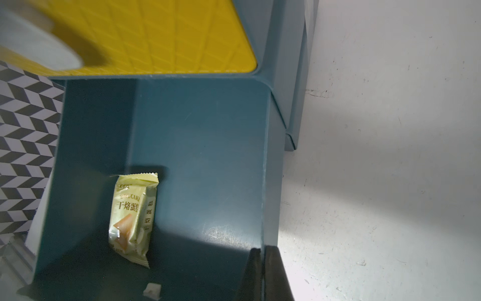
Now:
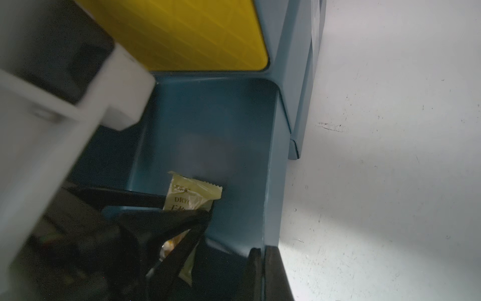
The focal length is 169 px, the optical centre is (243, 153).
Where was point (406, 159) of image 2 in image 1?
[387, 121]
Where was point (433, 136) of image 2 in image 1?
[415, 96]
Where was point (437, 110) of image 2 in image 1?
[422, 70]
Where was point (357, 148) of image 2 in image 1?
[341, 113]
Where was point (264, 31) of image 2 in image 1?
moved
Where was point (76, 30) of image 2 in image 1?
moved
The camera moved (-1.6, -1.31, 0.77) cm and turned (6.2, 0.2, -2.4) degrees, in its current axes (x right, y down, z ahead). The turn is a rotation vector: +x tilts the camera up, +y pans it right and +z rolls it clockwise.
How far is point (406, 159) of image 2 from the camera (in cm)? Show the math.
In image 1: (387, 121)
Lens distortion: small
With the camera's turn undone = (387, 121) rotated by (-6.2, -0.2, 2.4) degrees = (385, 146)
Parallax in x = 385 - 406 = -21 px
Pixels from centre = 385 - 243 = 142 px
Depth = (focal length * move right - pixels from centre * move ahead) / parallax = (169 * (-1.6) - 142 * 0.77) / (-21) = (-270.4 - 109.34) / (-21) = -379.74 / (-21) = 18.1 cm
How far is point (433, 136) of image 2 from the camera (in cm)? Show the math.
In image 1: (415, 96)
Lens distortion: small
With the camera's turn undone = (415, 96) rotated by (-6.2, -0.2, 2.4) degrees = (411, 123)
Parallax in x = 411 - 433 = -22 px
Pixels from centre = 411 - 243 = 168 px
Depth = (focal length * move right - pixels from centre * move ahead) / parallax = (169 * (-1.6) - 168 * 0.77) / (-22) = (-270.4 - 129.36) / (-22) = -399.76 / (-22) = 18.2 cm
